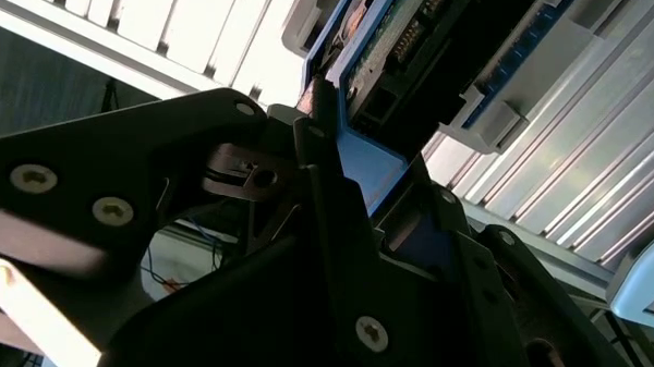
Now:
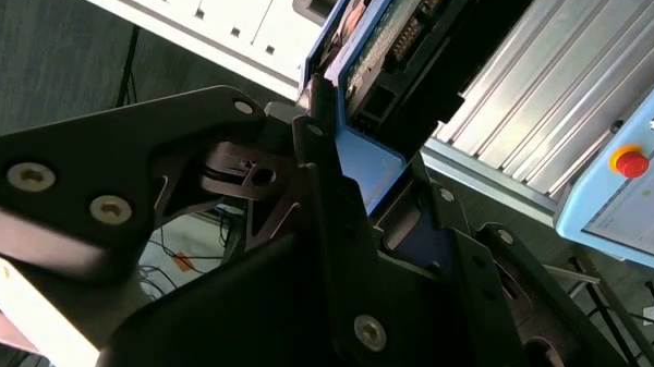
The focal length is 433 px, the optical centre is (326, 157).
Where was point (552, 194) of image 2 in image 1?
[604, 262]
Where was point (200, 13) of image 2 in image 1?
[162, 49]
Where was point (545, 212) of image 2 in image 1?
[597, 283]
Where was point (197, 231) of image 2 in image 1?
[189, 256]
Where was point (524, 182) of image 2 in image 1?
[571, 249]
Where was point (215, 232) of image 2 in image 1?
[207, 258]
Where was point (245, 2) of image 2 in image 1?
[220, 35]
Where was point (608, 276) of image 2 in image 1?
hidden
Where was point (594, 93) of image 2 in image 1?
out of view
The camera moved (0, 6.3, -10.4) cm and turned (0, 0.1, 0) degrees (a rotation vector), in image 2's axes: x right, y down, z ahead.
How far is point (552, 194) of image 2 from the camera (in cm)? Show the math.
Same point in image 1: (604, 262)
Lens distortion: small
With the camera's turn undone = (604, 262) rotated by (0, -0.1, 0) degrees = (603, 262)
Shift in y = 262 - 194 = 68 px
Pixels from centre = 262 - 157 = 105 px
Depth = (focal length * move down - pixels from centre * move ahead) / shift = (433 * 6.3 - 105 * (-10.4)) / 68 = (2727.9 - (-1092)) / 68 = 3819.9 / 68 = 56.2 cm
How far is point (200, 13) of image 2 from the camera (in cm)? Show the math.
Same point in image 1: (162, 49)
Lens distortion: small
With the camera's turn undone = (162, 49) rotated by (0, -0.1, 0) degrees = (161, 49)
Shift in x = 161 - 200 = -39 px
Pixels from centre = 161 - 326 = -165 px
Depth = (focal length * move right - pixels from centre * move ahead) / shift = (433 * 0 - (-165) * (-10.4)) / (-39) = (0 - 1716) / (-39) = -1716 / (-39) = 44.0 cm
